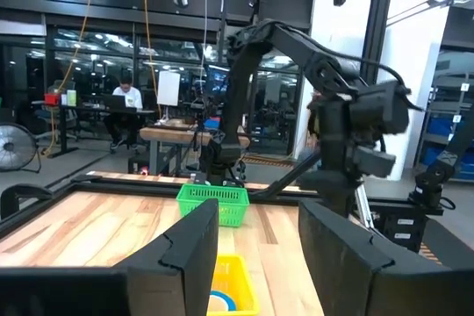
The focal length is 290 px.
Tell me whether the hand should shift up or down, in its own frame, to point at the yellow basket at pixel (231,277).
Down.
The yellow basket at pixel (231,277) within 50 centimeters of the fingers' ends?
Yes.
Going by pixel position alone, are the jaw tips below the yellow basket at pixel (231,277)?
No.
